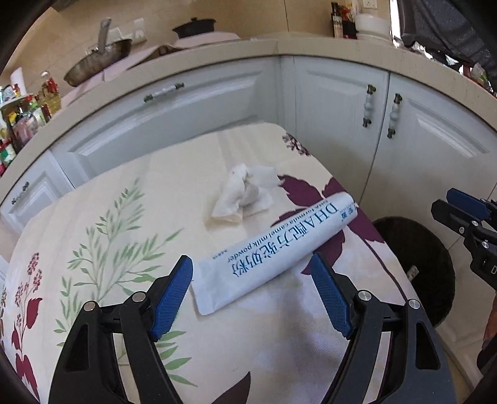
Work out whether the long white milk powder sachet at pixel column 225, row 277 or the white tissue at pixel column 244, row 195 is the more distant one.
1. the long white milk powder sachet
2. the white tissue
2
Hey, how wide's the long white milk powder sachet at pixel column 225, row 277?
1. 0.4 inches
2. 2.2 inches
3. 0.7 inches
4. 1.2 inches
4
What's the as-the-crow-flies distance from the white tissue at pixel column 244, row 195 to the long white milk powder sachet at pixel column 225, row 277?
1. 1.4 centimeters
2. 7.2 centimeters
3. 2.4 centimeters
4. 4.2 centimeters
2
